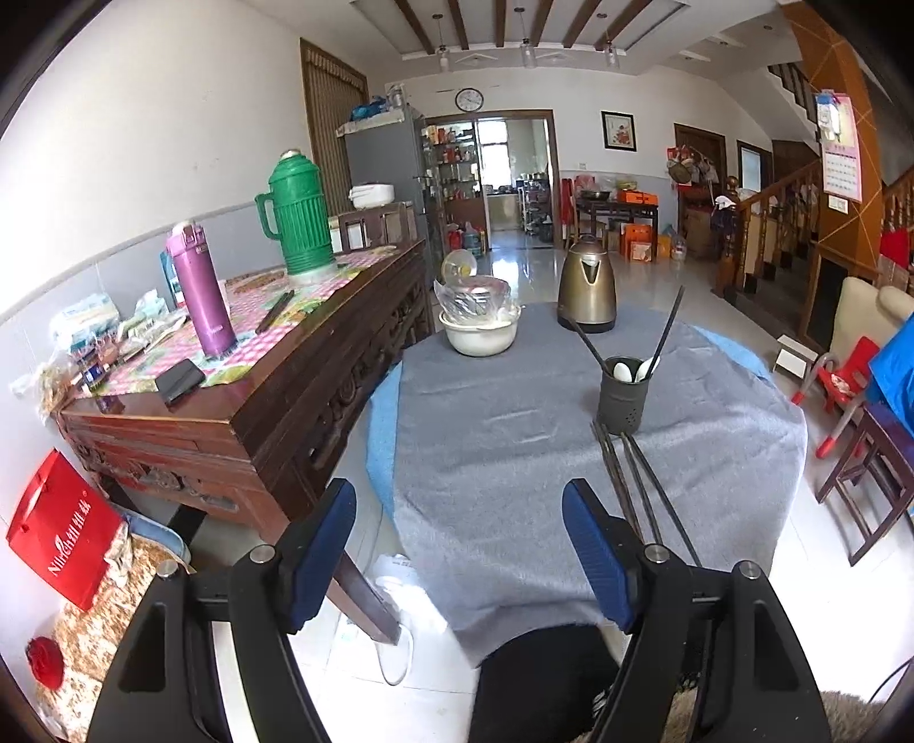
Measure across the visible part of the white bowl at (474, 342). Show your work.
Real span ≈ 14.9 cm
Opposite edges: (445, 333), (513, 339)
Apparent span = √((513 − 445)² + (339 − 333)²) = 68 px
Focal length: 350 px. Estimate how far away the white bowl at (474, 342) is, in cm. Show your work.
Depth = focal length × real span / apparent span = 350 × 14.9 / 68 = 76.7 cm
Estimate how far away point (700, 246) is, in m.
3.66
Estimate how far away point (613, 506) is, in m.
0.40
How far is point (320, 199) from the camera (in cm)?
68.5
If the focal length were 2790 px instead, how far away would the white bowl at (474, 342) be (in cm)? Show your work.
Depth = focal length × real span / apparent span = 2790 × 14.9 / 68 = 611.3 cm
